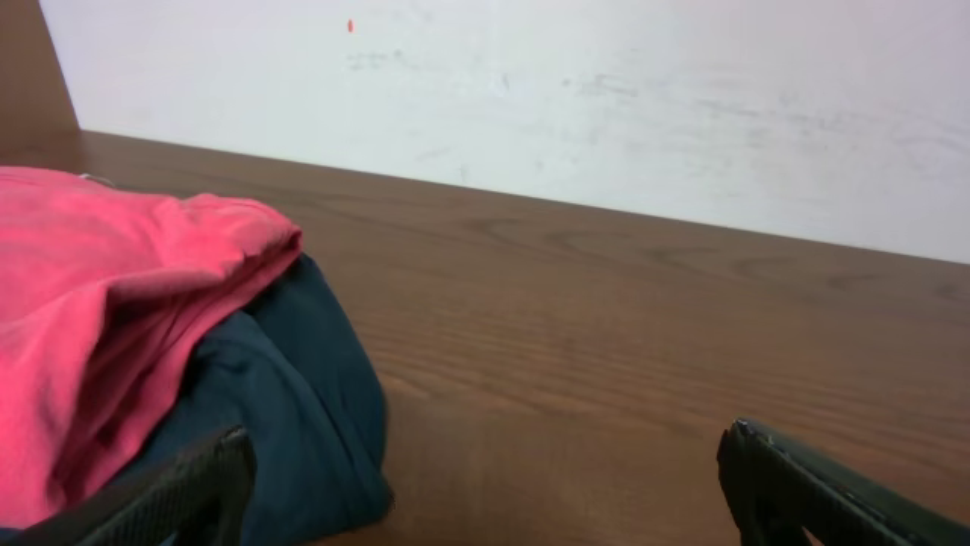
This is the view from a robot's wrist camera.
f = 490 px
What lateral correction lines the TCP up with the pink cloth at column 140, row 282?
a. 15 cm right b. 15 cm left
b. 15 cm left
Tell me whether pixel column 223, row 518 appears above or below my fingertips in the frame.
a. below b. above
a. below
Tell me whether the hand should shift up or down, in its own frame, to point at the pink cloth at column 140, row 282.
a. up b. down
b. down
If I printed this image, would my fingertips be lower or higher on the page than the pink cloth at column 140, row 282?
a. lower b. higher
a. lower
